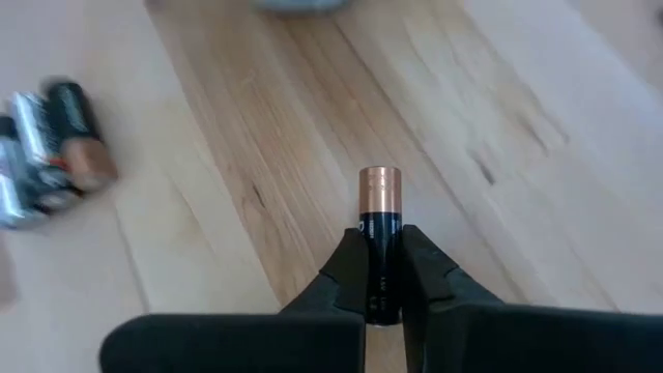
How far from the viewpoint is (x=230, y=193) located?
135 millimetres

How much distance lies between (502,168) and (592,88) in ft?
0.181

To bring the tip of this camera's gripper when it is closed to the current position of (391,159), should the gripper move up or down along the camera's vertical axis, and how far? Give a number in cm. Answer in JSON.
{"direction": "up", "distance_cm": 3.1}

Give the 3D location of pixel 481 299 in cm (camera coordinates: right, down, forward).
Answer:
(2.8, 2.1, 6.4)

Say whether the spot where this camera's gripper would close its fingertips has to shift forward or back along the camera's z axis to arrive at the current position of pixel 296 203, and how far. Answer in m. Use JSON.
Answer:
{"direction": "forward", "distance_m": 0.024}

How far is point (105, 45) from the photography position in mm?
160

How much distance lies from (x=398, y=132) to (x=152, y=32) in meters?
0.127

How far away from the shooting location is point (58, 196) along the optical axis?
129mm

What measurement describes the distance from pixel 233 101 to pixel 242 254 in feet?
0.220

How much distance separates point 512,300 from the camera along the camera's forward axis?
119 mm

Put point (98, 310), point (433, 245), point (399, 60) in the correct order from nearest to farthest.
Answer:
point (433, 245), point (98, 310), point (399, 60)

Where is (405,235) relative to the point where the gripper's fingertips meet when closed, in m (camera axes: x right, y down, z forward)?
(0.009, -0.005, -0.013)

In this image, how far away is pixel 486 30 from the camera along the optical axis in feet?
0.495

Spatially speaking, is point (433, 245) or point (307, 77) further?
point (307, 77)

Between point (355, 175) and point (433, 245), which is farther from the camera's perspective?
point (355, 175)

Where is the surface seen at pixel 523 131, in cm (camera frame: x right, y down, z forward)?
(7.7, -2.4, 13.7)

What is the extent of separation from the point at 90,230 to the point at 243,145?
70 mm

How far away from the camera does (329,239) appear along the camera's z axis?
128mm

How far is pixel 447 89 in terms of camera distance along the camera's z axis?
14.4 centimetres

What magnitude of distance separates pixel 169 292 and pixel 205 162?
0.053m

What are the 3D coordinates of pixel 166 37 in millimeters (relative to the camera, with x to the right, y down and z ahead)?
(-81, -72, 159)

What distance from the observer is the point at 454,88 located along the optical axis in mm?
144

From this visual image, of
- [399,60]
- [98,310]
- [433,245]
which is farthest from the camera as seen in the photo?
[399,60]

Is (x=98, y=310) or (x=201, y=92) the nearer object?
(x=98, y=310)

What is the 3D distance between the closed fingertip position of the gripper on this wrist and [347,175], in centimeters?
3.6

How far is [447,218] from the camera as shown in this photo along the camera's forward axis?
0.422ft
